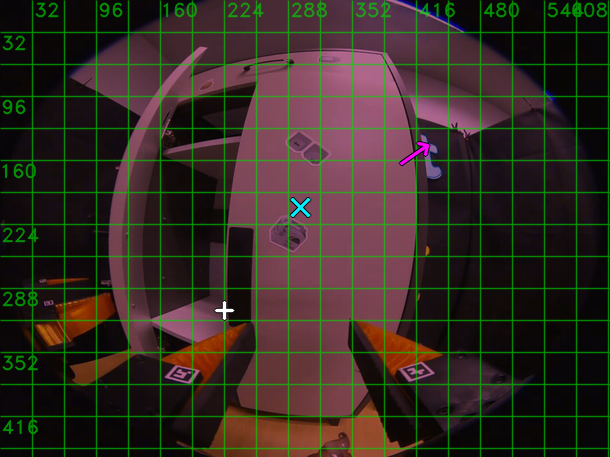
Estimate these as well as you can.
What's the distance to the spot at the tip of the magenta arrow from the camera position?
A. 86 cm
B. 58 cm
A. 86 cm
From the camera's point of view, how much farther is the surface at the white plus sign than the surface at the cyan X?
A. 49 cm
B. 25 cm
B. 25 cm
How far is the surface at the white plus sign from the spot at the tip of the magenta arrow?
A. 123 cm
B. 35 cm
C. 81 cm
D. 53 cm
A. 123 cm
